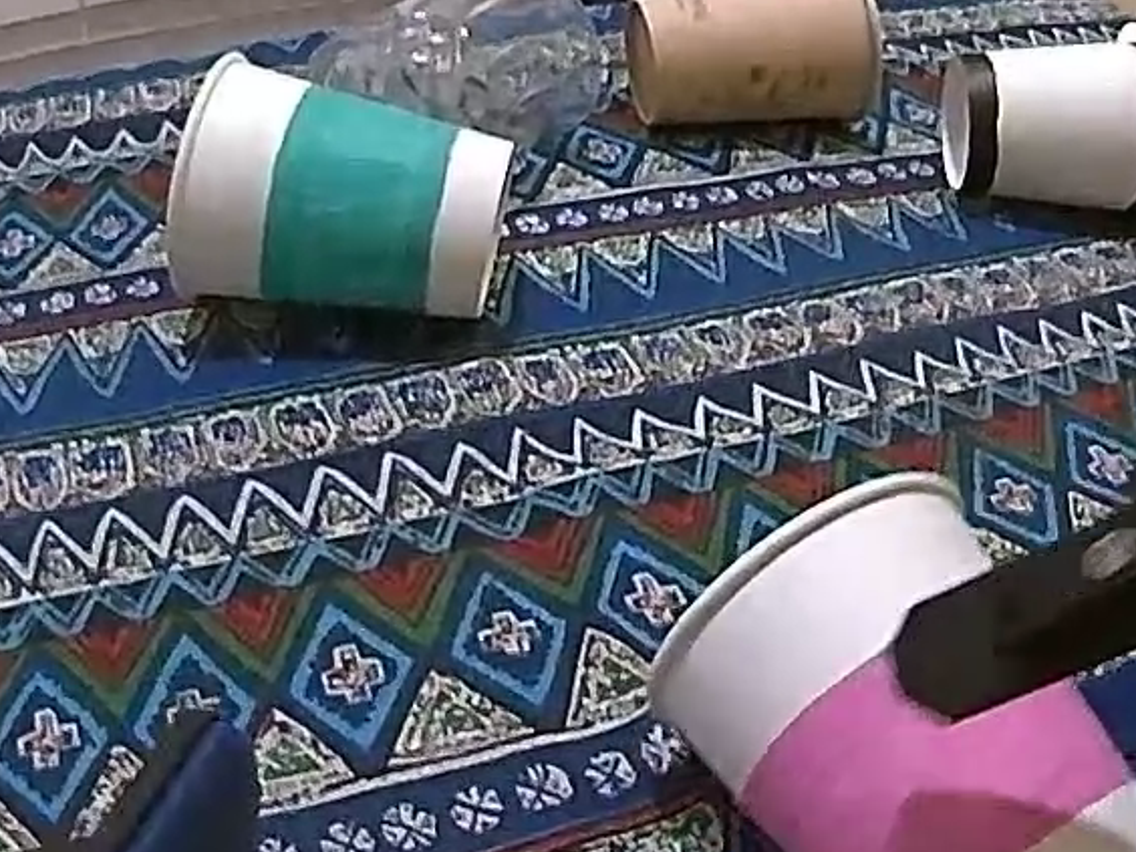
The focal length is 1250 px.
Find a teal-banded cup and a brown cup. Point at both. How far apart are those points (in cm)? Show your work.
Teal-banded cup: pixel (305, 196), depth ≈ 32.7 cm
Brown cup: pixel (786, 41), depth ≈ 45.8 cm
Offset in the image plane ≈ 16.1 cm
Depth offset = 45.8 - 32.7 = 13.1 cm
Total distance = sqrt(offset in the image plane^2 + depth offset^2) = sqrt(16.1^2 + 13.1^2) = 20.8 cm
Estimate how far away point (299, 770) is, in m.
0.244
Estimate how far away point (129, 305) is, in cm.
35.9
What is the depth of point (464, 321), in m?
0.372
